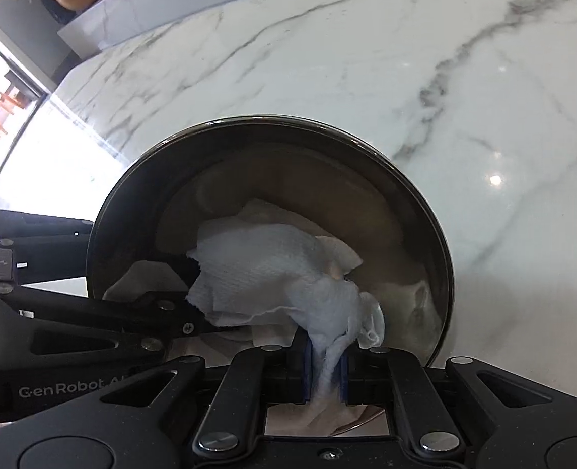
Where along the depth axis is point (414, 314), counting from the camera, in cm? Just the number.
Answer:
11.8
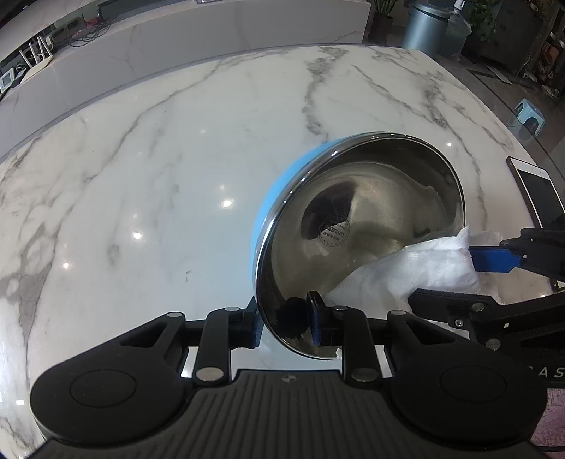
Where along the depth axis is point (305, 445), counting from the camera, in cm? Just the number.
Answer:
3.9
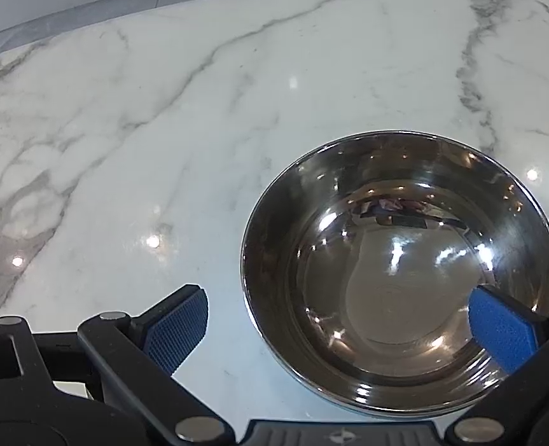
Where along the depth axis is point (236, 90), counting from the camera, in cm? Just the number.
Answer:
35.5
